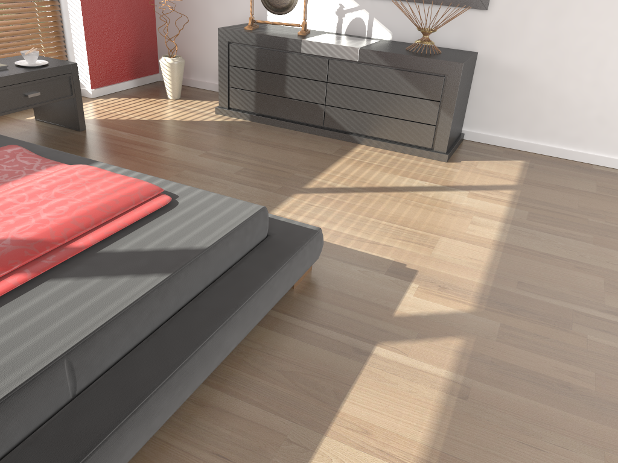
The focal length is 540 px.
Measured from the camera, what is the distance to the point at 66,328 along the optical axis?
1.27 m

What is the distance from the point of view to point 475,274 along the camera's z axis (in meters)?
2.20

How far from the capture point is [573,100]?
3.45 meters

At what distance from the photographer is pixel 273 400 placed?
1520mm

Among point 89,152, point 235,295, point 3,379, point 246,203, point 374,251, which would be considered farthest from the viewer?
point 89,152

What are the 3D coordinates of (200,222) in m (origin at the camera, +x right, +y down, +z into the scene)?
(-0.36, -0.03, 1.79)

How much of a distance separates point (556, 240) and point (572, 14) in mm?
1623

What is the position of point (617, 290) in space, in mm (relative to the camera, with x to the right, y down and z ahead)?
(1250, 238, 2168)

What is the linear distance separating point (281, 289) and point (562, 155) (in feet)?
8.59

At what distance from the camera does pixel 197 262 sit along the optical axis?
5.22 feet

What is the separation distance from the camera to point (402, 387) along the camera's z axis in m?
1.60

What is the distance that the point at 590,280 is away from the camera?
2.22m

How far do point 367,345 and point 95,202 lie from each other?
1005 mm

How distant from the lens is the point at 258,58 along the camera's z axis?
3.67 metres

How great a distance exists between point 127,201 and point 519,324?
56.6 inches

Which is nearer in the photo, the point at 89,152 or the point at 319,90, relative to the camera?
the point at 89,152

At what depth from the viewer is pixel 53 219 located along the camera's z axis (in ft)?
5.33

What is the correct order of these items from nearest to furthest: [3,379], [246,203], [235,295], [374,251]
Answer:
[3,379] → [235,295] → [246,203] → [374,251]

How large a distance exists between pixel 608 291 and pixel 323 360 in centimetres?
126

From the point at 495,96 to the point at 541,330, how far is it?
2.21 meters

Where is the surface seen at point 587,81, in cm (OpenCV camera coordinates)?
(176, -95, 338)

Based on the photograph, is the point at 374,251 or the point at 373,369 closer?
the point at 373,369

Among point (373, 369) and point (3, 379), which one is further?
point (373, 369)
